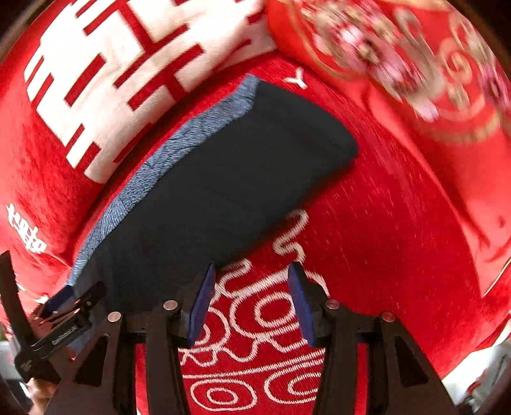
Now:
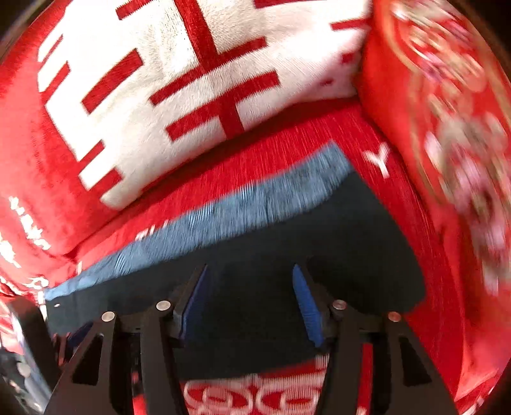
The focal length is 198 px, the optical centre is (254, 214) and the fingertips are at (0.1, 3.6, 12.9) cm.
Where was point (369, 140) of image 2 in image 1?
[287, 70]
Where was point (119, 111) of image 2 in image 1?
[93, 98]
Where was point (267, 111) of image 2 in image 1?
[200, 73]
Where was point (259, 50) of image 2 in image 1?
[184, 33]
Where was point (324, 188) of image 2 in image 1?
[247, 102]
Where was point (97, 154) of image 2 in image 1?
[79, 136]
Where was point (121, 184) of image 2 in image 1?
[99, 155]
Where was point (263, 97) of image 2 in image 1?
[194, 64]
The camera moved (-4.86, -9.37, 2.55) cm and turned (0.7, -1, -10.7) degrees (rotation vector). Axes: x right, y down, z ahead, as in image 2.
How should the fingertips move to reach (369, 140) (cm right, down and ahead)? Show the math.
In image 1: (287, 70)
Lens distortion: too large to triangulate
Depth ~ 18.2 cm
Right of the camera ~ 12.7 cm
Down from the camera ~ -8.3 cm
Offset = (right, down, depth) - fingertips = (12.7, -8.3, 18.2) - (0.1, 3.6, 12.9) = (12.6, -11.9, 5.3) cm
Between the fingers? no
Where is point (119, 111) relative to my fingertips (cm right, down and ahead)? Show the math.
In image 1: (93, 98)
Lens distortion: too large to triangulate
Depth ~ 14.9 cm
Right of the camera ~ -14.1 cm
Down from the camera ~ -10.7 cm
Offset = (right, down, depth) - fingertips = (-14.1, -10.7, 14.9) - (0.1, 3.6, 12.9) = (-14.2, -14.3, 2.0) cm
Between the fingers? no
